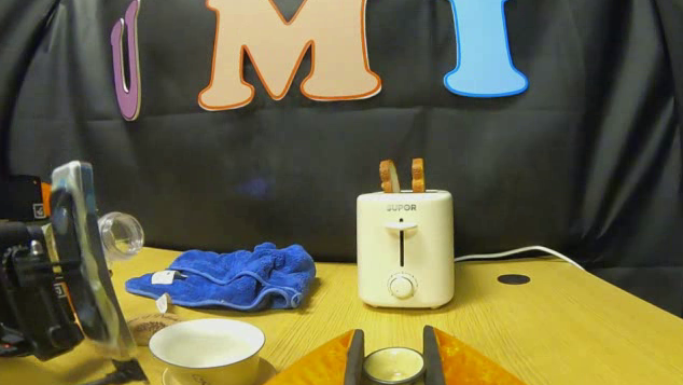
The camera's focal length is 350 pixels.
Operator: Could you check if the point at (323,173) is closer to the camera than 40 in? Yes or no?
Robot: Yes.
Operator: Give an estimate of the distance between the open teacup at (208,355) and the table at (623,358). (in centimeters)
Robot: 35.3 cm.
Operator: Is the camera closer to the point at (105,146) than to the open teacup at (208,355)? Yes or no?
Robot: No.
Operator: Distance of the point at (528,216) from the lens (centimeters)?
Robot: 61.8 cm.
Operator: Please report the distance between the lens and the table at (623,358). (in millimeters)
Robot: 204 mm.
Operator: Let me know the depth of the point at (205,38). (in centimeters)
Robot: 69.0 cm.
